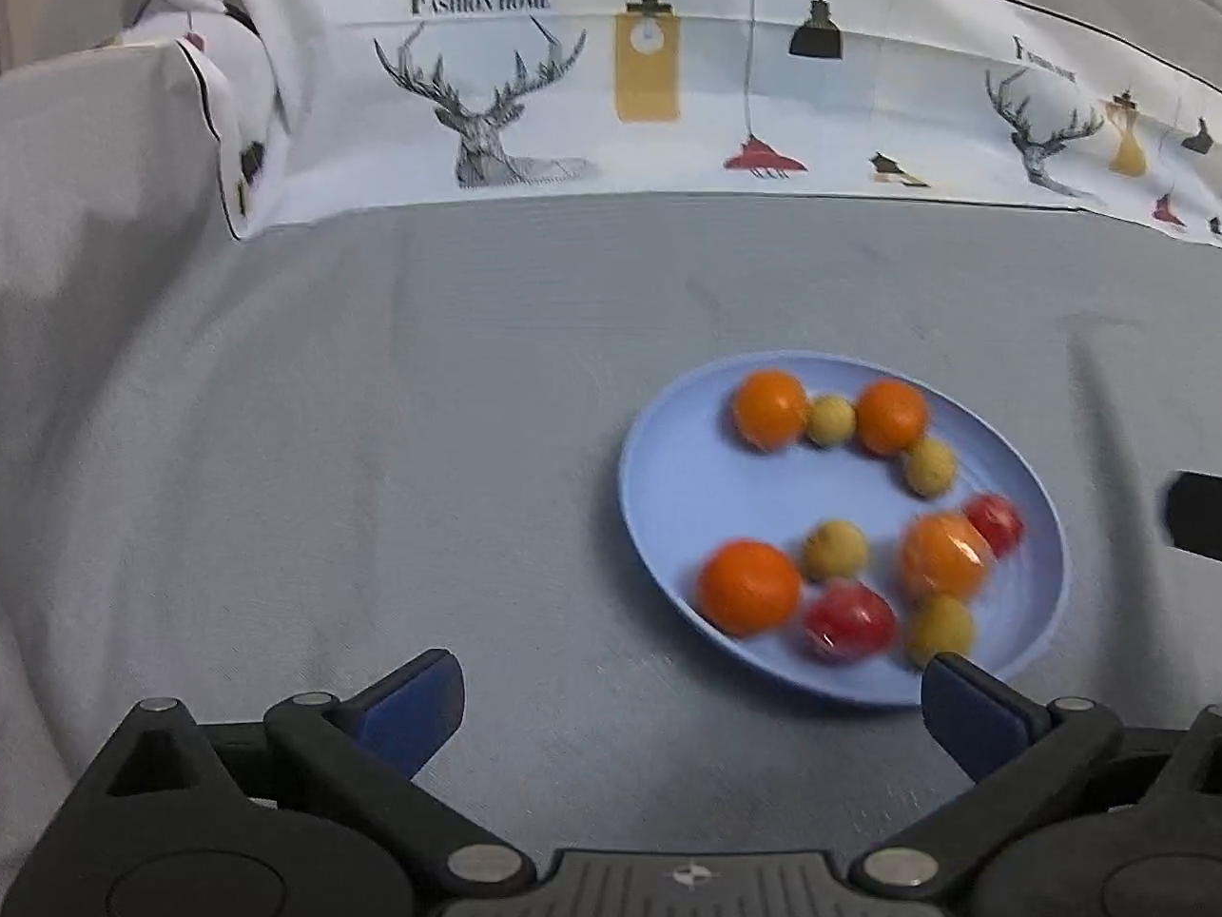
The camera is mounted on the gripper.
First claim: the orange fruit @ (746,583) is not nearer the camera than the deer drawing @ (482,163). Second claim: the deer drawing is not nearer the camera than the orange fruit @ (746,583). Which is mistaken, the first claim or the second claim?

The first claim

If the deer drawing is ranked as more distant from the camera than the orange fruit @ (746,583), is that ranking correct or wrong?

Correct

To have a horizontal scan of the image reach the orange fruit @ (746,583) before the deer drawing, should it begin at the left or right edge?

Right

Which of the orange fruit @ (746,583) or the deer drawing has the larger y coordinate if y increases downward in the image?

The orange fruit

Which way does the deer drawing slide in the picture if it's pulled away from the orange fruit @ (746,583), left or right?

Left

